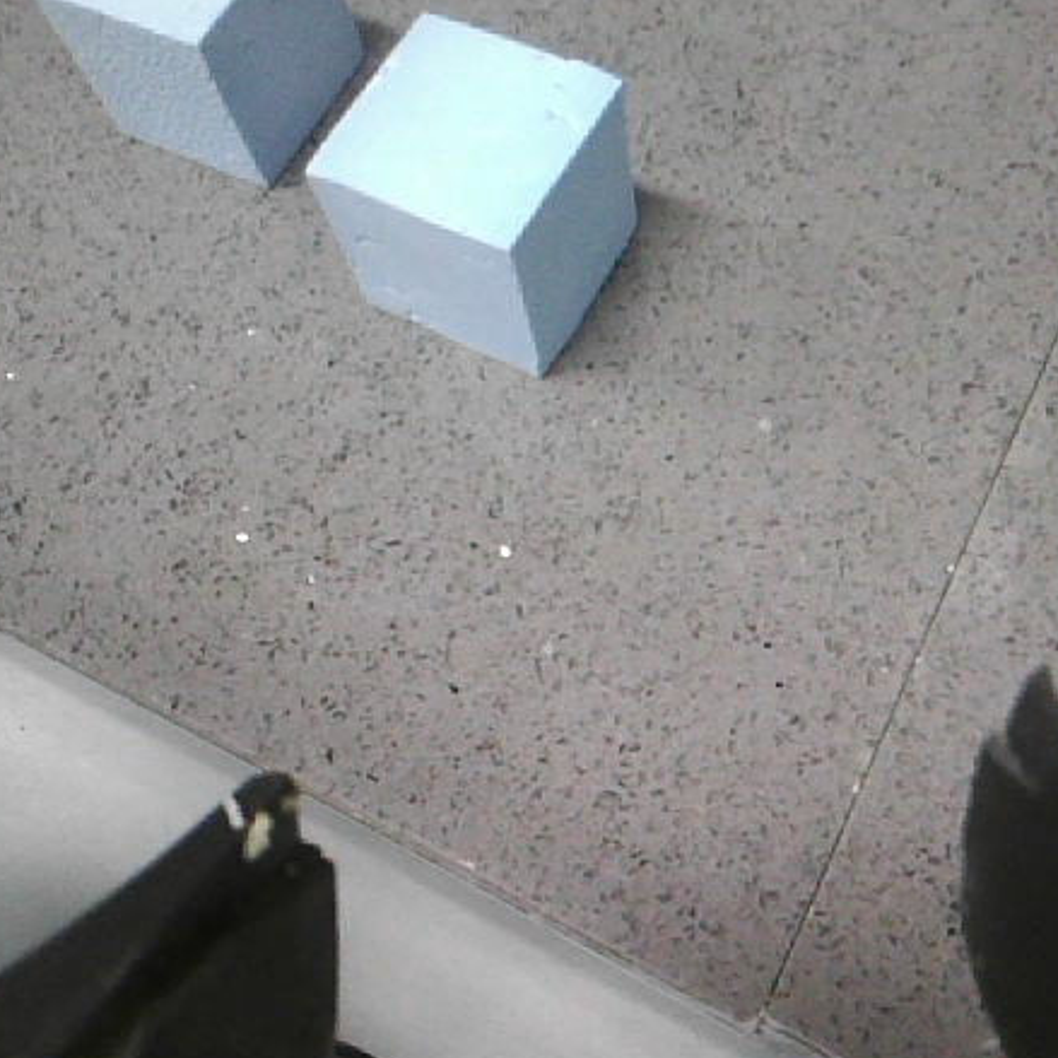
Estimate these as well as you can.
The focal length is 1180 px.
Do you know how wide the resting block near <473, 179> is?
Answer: It's about 86 millimetres across.
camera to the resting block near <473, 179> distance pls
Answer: The resting block near <473, 179> sits about 297 millimetres away.
